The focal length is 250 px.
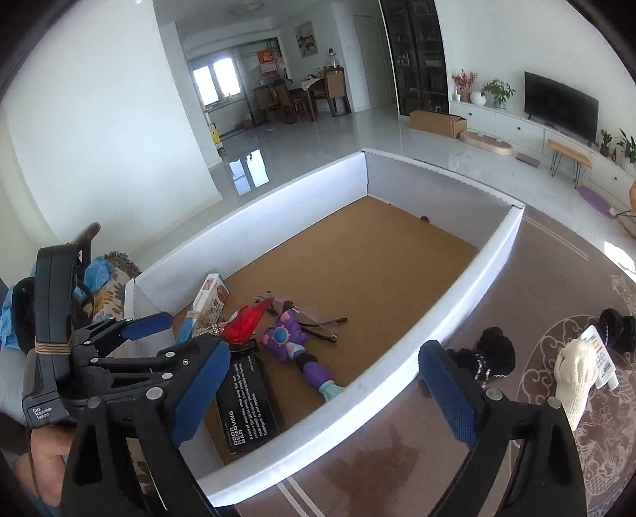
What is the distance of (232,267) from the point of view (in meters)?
0.38

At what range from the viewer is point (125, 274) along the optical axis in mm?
818

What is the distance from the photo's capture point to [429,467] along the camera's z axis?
15.3cm

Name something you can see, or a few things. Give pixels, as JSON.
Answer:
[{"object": "white glove", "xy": [576, 374]}, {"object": "white tube", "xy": [600, 353]}]

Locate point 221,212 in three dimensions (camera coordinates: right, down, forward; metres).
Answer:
(-0.793, -0.472, 1.770)

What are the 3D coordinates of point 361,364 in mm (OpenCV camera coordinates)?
(42, 95, 243)

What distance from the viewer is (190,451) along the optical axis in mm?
154

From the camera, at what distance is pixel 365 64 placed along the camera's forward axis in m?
3.11

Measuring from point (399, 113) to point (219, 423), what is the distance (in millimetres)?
3717

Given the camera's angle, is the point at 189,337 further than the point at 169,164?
No

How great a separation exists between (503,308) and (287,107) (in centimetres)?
463.1

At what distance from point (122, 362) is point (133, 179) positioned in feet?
6.22

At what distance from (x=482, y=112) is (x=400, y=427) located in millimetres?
3017

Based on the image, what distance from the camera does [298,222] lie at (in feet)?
1.38

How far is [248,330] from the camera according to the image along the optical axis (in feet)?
0.77

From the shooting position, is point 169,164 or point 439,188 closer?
point 439,188

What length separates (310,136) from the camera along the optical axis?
2855 millimetres
